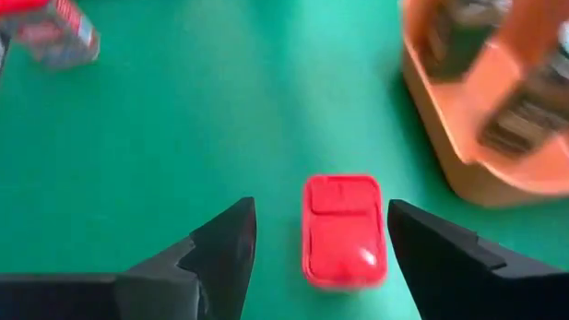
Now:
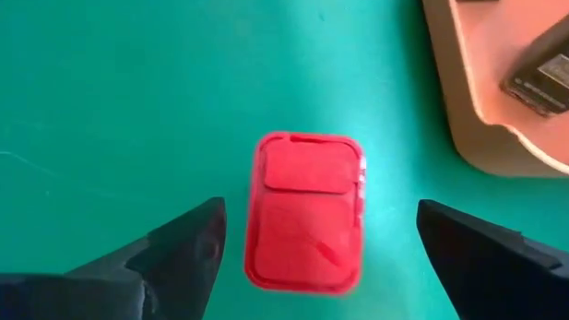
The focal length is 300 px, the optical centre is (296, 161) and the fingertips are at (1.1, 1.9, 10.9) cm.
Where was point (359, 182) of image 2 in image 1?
[380, 202]
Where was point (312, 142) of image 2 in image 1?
[342, 180]
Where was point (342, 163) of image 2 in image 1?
[367, 190]
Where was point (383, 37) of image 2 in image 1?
[383, 115]
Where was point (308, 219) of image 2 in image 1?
[344, 231]
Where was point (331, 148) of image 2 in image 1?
[356, 183]
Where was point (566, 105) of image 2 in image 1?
[527, 149]
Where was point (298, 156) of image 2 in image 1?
[333, 189]
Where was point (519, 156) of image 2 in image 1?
[494, 182]
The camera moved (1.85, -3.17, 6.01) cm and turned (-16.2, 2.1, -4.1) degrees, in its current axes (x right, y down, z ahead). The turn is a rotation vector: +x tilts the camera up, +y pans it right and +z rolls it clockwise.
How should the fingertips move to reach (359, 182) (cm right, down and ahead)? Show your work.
Match in image 1: (380, 202)
Lens distortion: small
With the camera's turn undone = (380, 202) rotated by (16.2, -2.1, 4.1) degrees = (368, 122)
Shift in y = 122 - 182 = -60 px
Pixels from centre = 122 - 161 = -39 px
Depth = (focal length * move down - pixels from centre * move ahead) / shift = (300 * (-3.17) - (-39) * 6.01) / (-60) = (-951 - (-234.39)) / (-60) = -716.61 / (-60) = 11.9 cm
Right of the camera = (x - centre x) * depth / focal length = (359 - 296) * 11.9 / 300 = 2.5 cm
Down from the camera = (y - centre y) * depth / focal length = (182 - 161) * 11.9 / 300 = 0.8 cm
From the fingertips = (right, down, depth) - fingertips = (2.5, 0.8, 11.9) - (1.1, 1.9, 10.9) = (1.4, -1.1, 1.0) cm
Is that point where the fingertips would close? maybe
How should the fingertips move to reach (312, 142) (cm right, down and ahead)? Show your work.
Match in image 1: (342, 180)
Lens distortion: small
With the camera's turn undone = (342, 180) rotated by (16.2, -2.1, 4.1) degrees = (333, 97)
Shift in y = 97 - 142 = -45 px
Pixels from centre = 97 - 161 = -64 px
Depth = (focal length * move down - pixels from centre * move ahead) / shift = (300 * (-3.17) - (-64) * 6.01) / (-45) = (-951 - (-384.64)) / (-45) = -566.36 / (-45) = 12.6 cm
Right of the camera = (x - centre x) * depth / focal length = (312 - 296) * 12.6 / 300 = 0.7 cm
Down from the camera = (y - centre y) * depth / focal length = (142 - 161) * 12.6 / 300 = -0.8 cm
From the fingertips = (right, down, depth) - fingertips = (0.7, -0.8, 12.6) - (1.1, 1.9, 10.9) = (-0.4, -2.7, 1.7) cm
Is that point where the fingertips would close? no
